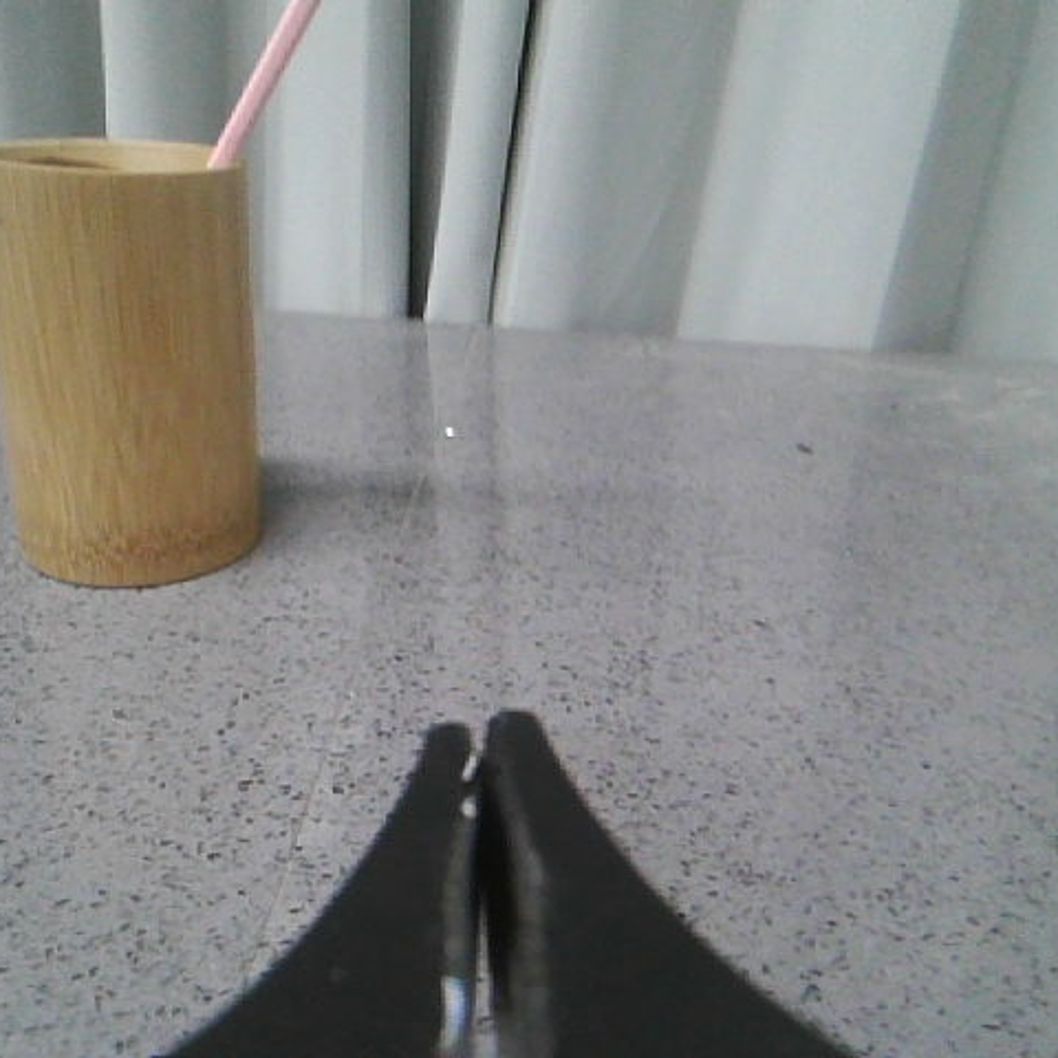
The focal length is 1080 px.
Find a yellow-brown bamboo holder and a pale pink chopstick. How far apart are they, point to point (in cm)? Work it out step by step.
Yellow-brown bamboo holder: at (109, 241), depth ≈ 29.8 cm
Pale pink chopstick: at (274, 49), depth ≈ 31.5 cm
Difference across the image ≈ 7.3 cm
Depth difference = 31.5 − 29.8 = 1.7 cm
Straight-line distance = √(difference across the image² + depth difference²) = √(7.3² + 1.7²) = 7.5 cm
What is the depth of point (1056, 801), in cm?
27.3
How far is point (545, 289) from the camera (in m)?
0.671
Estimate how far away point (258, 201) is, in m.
0.683
